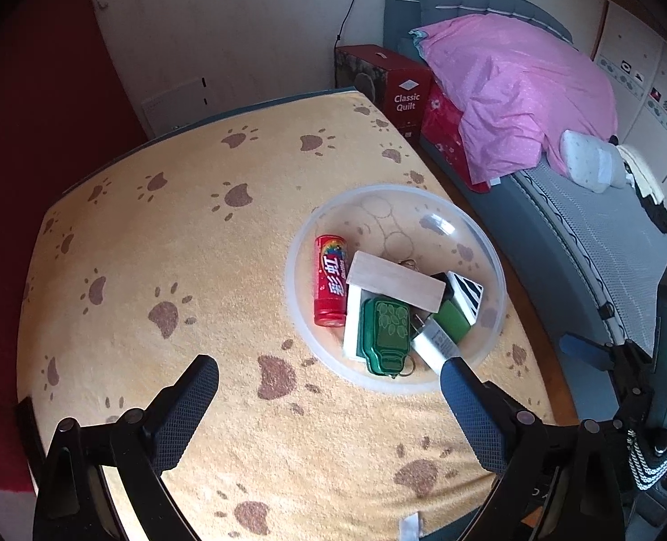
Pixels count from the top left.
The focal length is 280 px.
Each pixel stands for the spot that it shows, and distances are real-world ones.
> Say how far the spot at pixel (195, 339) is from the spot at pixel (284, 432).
Estimated: 13.2 centimeters.
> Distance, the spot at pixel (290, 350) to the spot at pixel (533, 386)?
It comes to 27.4 centimeters.
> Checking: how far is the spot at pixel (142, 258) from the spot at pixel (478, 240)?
41.9 centimeters
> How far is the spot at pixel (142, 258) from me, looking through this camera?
Depth: 30.3 centimeters.
